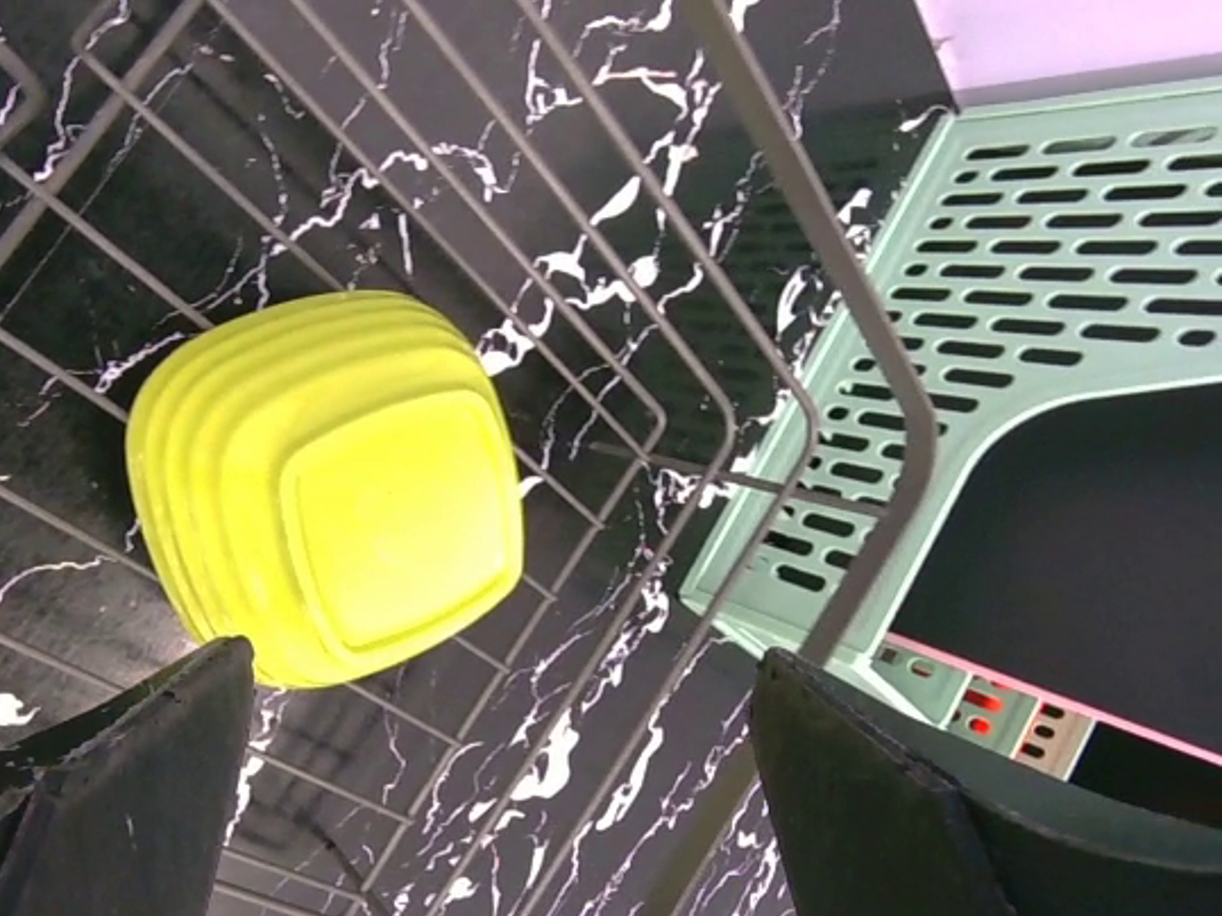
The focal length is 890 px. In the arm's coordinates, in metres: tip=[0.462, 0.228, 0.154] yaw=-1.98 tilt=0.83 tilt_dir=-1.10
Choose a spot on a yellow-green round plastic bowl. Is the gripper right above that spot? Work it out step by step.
Yellow-green round plastic bowl: at (323, 470)
Spot straight below the gripper: (328, 571)
Error right in the picture ≈ 0.000 m
Error up in the picture ≈ 0.024 m
Picture right, in the arm's axes = (cos(yaw), sin(yaw)) = (cos(-1.98), sin(-1.98)) = (-0.398, -0.917)
Picture up, in the arm's axes = (-sin(yaw), cos(yaw)) = (0.917, -0.398)
Move = error right × picture right + error up × picture up = 0.000 × (-0.398, -0.917) + 0.024 × (0.917, -0.398) = (0.022, -0.010) m
New position = tip + move = (0.462, 0.228) + (0.022, -0.010) = (0.484, 0.218) m
Distance to move = √(0.022² + (-0.010)²) = 0.024 m
Lined up (within 0.02 m)? 0.024 ≥ 0.02, so no
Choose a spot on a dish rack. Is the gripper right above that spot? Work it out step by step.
Dish rack: at (747, 87)
Spot straight below the gripper: (328, 571)
Error right in the picture ≈ 0.081 m
Error up in the picture ≈ 0.103 m
Picture right, in the arm's axes = (cos(yaw), sin(yaw)) = (cos(-1.98), sin(-1.98)) = (-0.398, -0.917)
Picture up, in the arm's axes = (-sin(yaw), cos(yaw)) = (0.917, -0.398)
Move = error right × picture right + error up × picture up = 0.081 × (-0.398, -0.917) + 0.103 × (0.917, -0.398) = (0.062, -0.115) m
New position = tip + move = (0.462, 0.228) + (0.062, -0.115) = (0.524, 0.113) m
Distance to move = √(0.062² + (-0.115)²) = 0.131 m
Lined up (within 0.02 m)? 0.131 ≥ 0.02, so no
